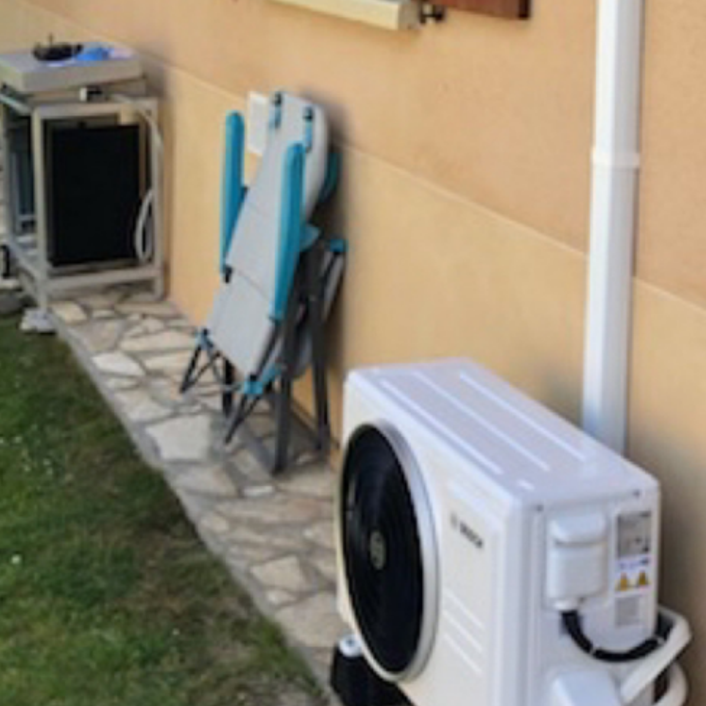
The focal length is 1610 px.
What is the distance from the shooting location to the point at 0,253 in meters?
7.93

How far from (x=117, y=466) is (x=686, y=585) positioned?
8.22ft

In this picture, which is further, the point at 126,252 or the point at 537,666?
the point at 126,252

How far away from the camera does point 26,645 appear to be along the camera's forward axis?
160 inches

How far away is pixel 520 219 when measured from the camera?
3862 millimetres

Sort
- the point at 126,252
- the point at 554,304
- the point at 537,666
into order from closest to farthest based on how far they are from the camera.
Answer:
the point at 537,666 < the point at 554,304 < the point at 126,252

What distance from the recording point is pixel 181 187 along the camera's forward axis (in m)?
6.96

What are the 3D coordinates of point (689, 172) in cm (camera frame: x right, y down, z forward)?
(65, -35, 308)

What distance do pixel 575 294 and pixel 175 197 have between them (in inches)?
148

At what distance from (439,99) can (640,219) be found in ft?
3.91

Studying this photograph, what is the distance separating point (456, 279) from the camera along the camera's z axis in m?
4.28

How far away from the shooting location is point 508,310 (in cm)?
396

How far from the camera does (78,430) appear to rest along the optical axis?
5610 mm

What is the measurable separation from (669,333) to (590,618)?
2.03 feet

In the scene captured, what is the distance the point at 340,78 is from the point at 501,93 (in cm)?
124

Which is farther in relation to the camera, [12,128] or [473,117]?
[12,128]

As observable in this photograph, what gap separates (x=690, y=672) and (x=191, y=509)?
2.03m

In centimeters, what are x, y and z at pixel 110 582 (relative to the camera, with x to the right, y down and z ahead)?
(-65, 61, 442)

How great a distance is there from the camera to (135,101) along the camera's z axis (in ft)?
23.2

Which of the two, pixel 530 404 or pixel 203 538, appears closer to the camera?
pixel 530 404

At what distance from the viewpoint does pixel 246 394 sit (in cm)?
521

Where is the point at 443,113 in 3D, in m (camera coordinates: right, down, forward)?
(0.24, -0.64, 4.30)

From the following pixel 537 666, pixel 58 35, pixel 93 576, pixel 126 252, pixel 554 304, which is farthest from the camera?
pixel 58 35
